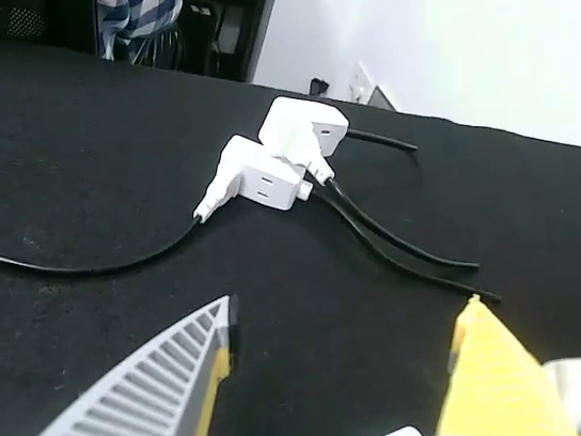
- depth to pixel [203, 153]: 31 centimeters
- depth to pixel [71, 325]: 20 centimeters
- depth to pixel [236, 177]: 28 centimeters
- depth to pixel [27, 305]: 20 centimeters
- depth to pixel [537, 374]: 10 centimeters
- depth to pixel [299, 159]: 29 centimeters
